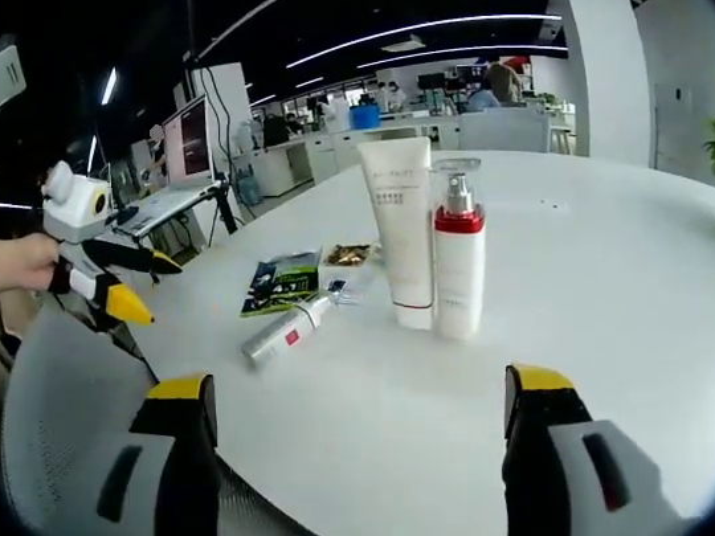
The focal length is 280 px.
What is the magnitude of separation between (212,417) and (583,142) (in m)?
2.991

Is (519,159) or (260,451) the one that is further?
(519,159)

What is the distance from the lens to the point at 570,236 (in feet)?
1.149

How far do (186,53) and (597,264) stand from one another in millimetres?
796

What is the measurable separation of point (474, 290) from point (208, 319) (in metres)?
0.355

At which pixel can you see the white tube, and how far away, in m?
[287,331], 0.285 m

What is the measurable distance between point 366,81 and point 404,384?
19.575 ft

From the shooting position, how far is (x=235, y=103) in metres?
3.723

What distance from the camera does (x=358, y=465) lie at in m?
0.171

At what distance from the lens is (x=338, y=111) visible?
2.672 m

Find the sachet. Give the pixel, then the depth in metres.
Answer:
(285,283), 0.404 metres

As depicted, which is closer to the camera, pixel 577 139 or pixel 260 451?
pixel 260 451

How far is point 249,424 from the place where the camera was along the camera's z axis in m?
0.214

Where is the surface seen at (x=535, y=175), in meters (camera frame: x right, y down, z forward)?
(0.486, -0.245, 0.616)

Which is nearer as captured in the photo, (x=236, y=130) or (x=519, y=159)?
(x=519, y=159)

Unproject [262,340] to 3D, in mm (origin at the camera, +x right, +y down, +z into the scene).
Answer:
(-98, 76, 271)

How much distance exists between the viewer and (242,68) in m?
3.851

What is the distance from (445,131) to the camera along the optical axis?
2.082 m

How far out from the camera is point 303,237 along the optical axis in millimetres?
543
